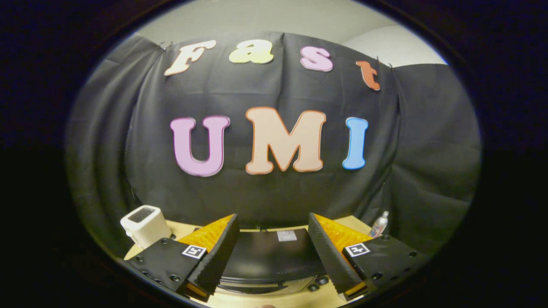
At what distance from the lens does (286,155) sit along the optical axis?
0.62m

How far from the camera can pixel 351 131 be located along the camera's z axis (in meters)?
0.67

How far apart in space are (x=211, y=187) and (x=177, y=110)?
0.44m

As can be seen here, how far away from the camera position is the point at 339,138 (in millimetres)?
661

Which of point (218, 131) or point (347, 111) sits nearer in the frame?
point (218, 131)

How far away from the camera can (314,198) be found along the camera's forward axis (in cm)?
67.5

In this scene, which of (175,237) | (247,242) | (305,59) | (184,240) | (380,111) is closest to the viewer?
(184,240)

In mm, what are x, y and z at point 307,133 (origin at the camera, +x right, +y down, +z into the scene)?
(149, -107, 621)

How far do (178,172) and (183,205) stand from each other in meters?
0.20

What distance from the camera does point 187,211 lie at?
57.0 cm

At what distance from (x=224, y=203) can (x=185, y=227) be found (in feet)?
1.02

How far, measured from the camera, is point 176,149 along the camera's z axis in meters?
0.54

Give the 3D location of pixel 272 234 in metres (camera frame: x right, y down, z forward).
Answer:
(-0.006, 0.249, 0.326)

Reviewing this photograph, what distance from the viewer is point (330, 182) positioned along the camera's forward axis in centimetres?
68.1

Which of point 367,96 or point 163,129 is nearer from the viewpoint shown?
point 163,129

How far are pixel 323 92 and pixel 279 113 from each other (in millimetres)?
268

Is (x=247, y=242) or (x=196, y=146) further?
(x=196, y=146)

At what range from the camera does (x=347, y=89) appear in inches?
25.29

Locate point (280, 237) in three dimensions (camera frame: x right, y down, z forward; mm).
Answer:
(16, 250, 312)

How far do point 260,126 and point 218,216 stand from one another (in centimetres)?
52.8

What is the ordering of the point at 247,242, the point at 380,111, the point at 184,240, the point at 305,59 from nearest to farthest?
the point at 184,240, the point at 247,242, the point at 305,59, the point at 380,111

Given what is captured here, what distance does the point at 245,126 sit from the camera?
0.57 meters

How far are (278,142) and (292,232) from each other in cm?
40.7
